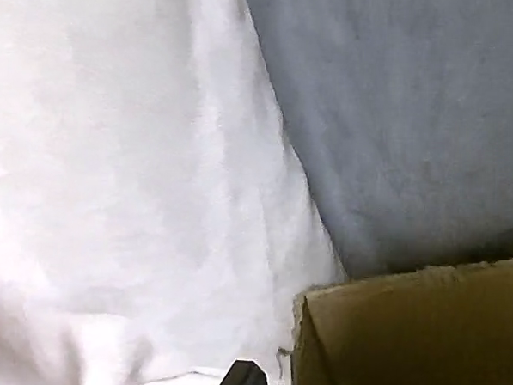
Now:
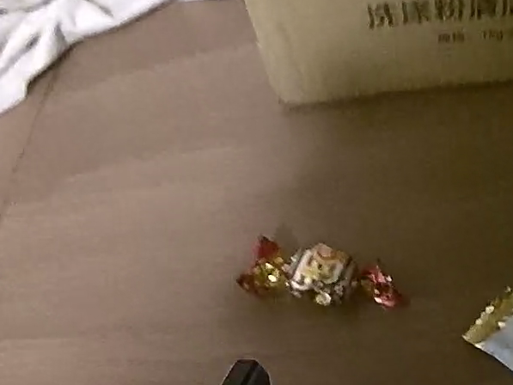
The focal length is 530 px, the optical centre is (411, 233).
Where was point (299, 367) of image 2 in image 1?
out of view
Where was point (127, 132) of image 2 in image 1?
out of view
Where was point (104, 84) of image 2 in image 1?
out of view
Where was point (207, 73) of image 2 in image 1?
out of view
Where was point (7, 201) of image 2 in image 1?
out of view
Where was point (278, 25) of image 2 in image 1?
out of view
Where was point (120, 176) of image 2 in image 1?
out of view
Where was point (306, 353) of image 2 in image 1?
out of view
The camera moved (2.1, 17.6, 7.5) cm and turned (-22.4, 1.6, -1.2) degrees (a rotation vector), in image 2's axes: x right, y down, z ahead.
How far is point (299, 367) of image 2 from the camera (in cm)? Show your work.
Match in image 1: out of view, so can't triangulate
Estimated depth ≈ 19.1 cm
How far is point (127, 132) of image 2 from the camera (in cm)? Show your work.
Match in image 1: out of view, so can't triangulate
Estimated depth ≈ 26.8 cm
